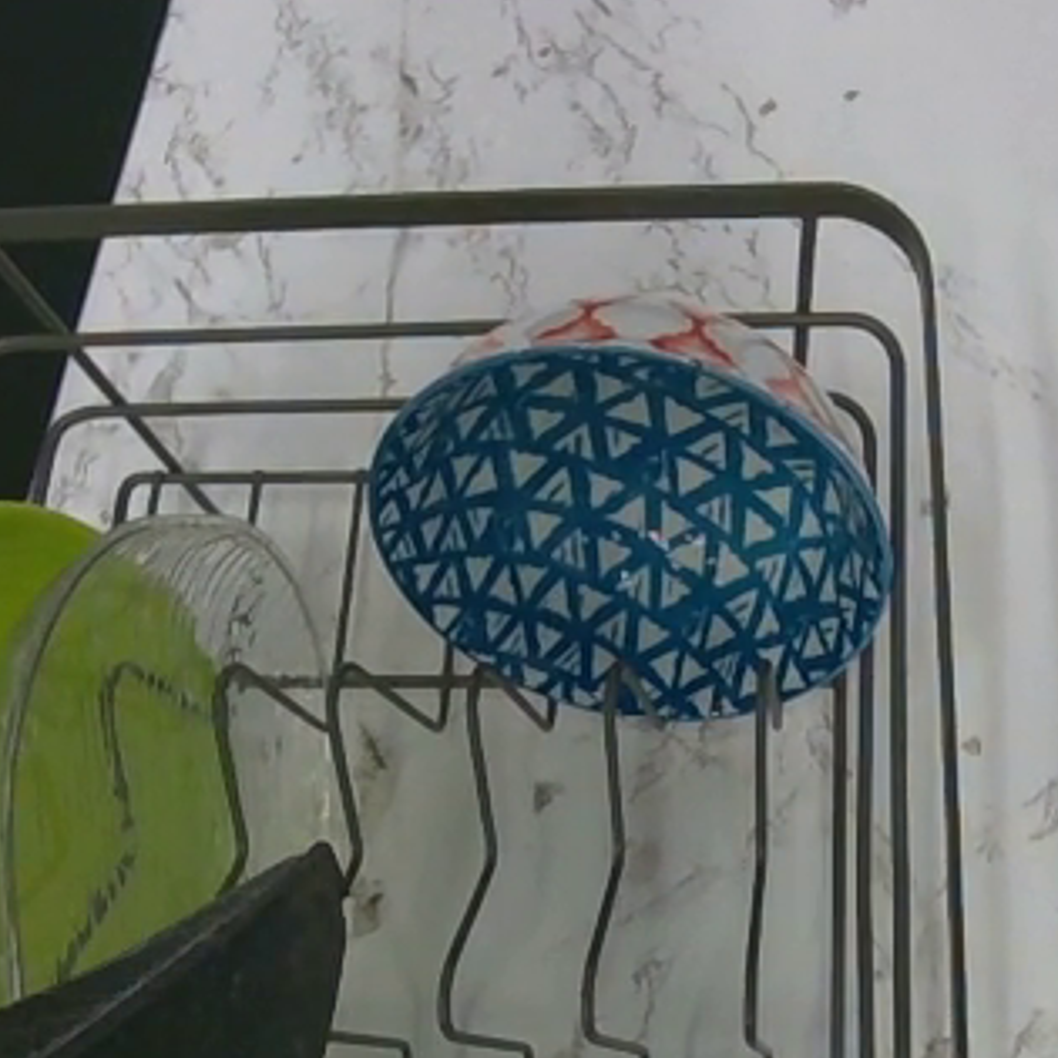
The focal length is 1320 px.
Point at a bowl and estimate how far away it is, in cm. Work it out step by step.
Pixel: (623, 502)
Endpoints: (560, 311), (688, 718)
Size in the image = sqrt((688 - 560)^2 + (718 - 311)^2) = 427 px
Real size: about 9.4 cm
Distance from the camera = focal length * real size / size in the image = 1320 * 9.4 / 427 = 29.1 cm
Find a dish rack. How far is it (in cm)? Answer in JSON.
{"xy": [572, 871], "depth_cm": 35.9}
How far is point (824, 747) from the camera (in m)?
0.363
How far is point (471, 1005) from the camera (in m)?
0.351
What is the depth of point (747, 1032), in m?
0.341
